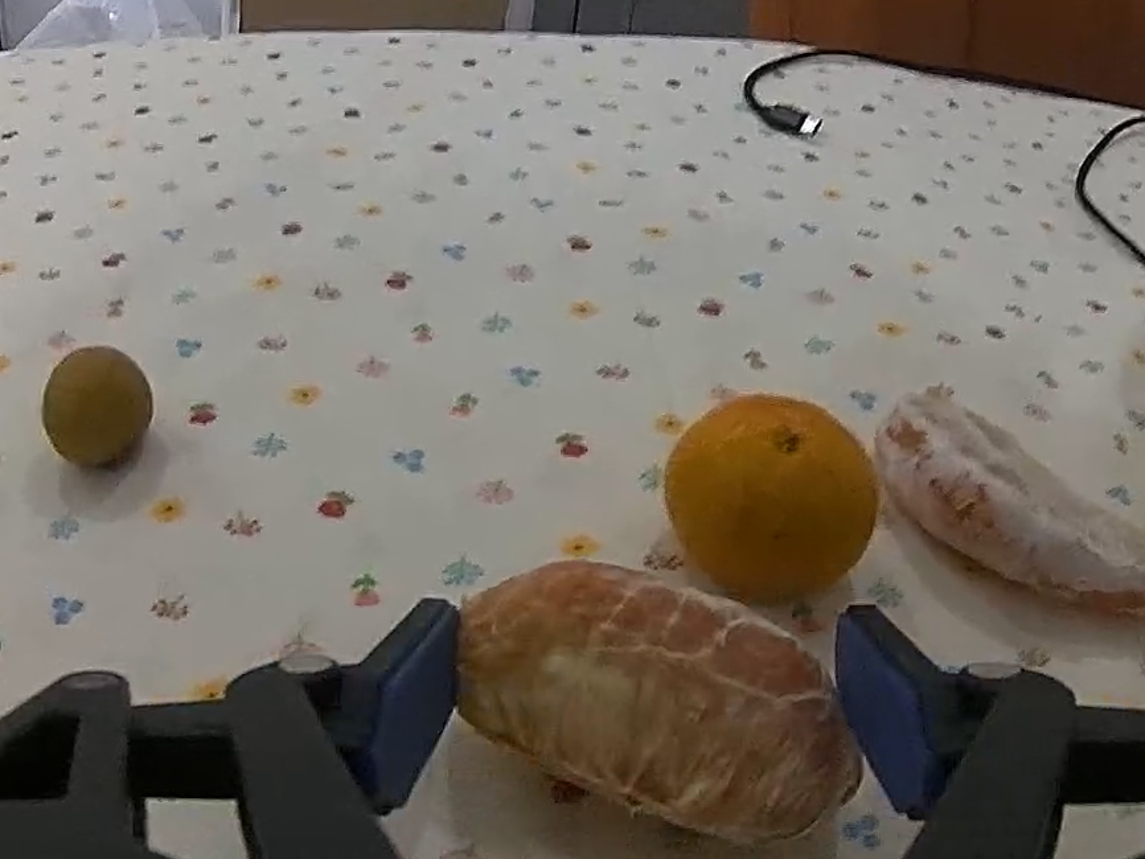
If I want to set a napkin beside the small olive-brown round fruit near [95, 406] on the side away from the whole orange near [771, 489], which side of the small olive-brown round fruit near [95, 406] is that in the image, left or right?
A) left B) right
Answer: A
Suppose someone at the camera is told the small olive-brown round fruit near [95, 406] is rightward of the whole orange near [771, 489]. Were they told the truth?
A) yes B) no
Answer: B
